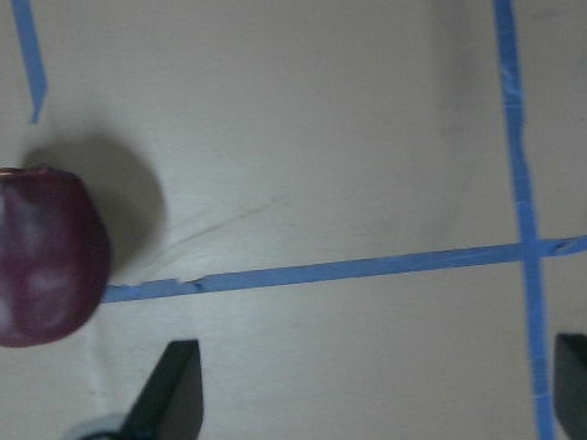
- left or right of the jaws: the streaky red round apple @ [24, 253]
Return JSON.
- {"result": "left"}
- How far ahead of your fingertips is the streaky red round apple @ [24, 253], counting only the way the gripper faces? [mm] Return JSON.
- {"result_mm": 113}
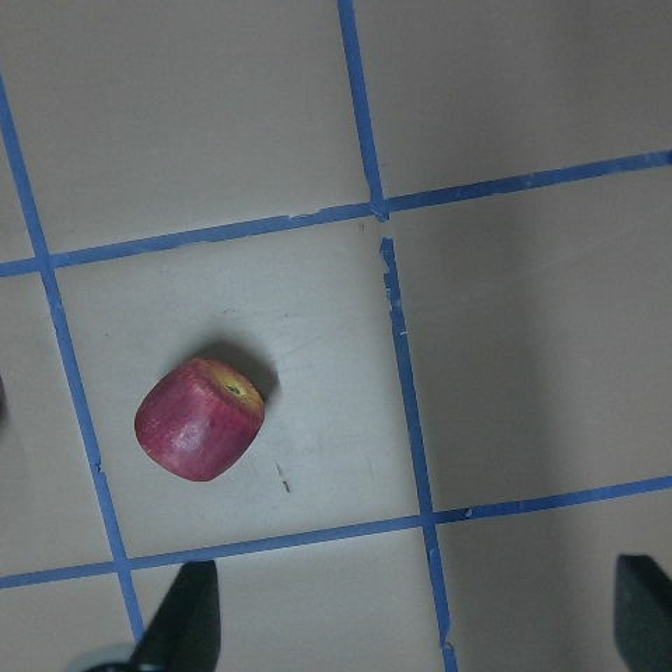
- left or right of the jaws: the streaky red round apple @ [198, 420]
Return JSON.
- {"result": "left"}
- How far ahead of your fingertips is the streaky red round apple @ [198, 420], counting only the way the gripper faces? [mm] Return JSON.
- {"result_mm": 268}
